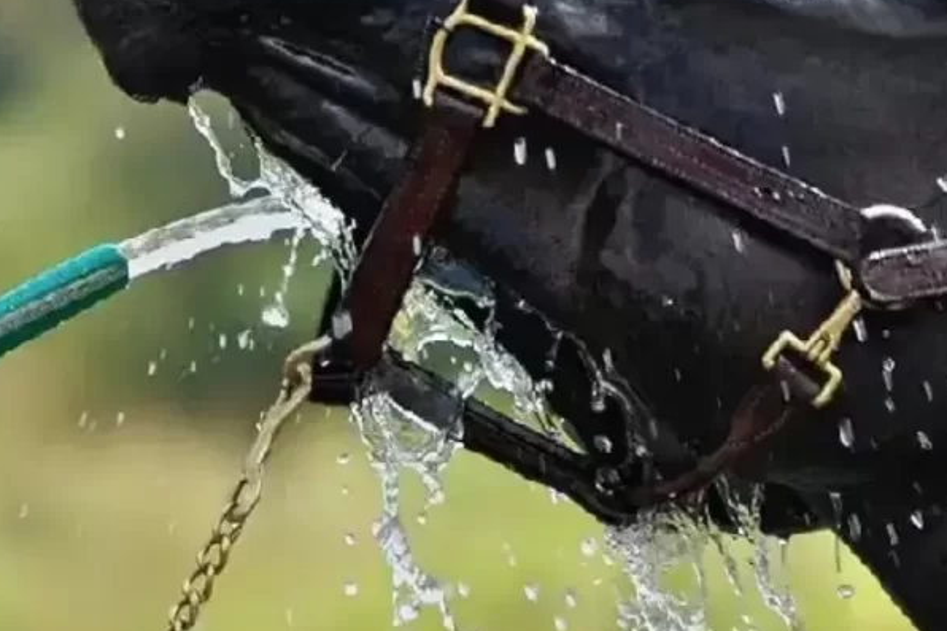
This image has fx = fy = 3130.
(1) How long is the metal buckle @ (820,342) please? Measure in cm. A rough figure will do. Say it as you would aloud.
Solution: Six centimetres.
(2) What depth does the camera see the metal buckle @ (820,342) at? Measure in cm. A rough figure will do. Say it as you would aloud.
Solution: One hundred thirty-nine centimetres.
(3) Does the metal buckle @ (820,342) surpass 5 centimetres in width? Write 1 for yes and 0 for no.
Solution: 0
